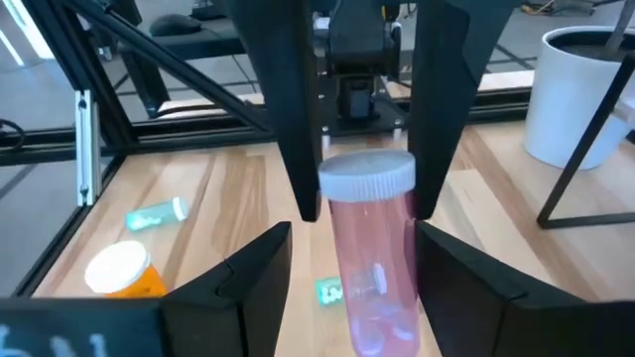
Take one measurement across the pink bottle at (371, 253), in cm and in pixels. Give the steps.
True span ~ 2.2 cm
Endpoints: (338, 254), (414, 252)
Apparent span = sqrt((414 - 338)**2 + (254 - 252)**2) = 76 px
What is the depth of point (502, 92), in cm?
52.8
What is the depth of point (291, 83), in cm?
7.8
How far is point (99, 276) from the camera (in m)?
0.247
